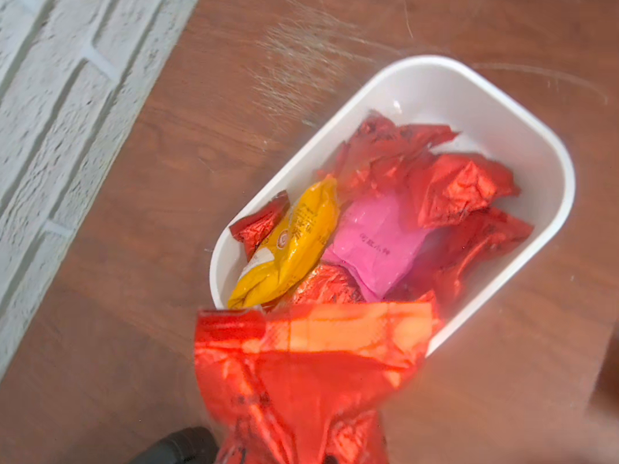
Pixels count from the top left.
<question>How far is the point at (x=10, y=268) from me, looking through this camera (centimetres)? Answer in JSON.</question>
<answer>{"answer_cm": 40.7}</answer>
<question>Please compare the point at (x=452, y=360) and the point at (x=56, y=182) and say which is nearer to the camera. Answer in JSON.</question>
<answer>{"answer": "point at (x=452, y=360)"}</answer>
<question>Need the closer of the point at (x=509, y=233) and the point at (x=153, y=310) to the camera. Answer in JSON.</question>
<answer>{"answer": "point at (x=509, y=233)"}</answer>
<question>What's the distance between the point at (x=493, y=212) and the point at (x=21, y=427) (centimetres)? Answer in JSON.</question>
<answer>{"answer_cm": 50.4}</answer>
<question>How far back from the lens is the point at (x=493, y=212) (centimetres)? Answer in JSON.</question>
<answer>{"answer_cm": 28.5}</answer>
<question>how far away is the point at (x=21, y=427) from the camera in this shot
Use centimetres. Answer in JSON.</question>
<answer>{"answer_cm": 40.6}</answer>
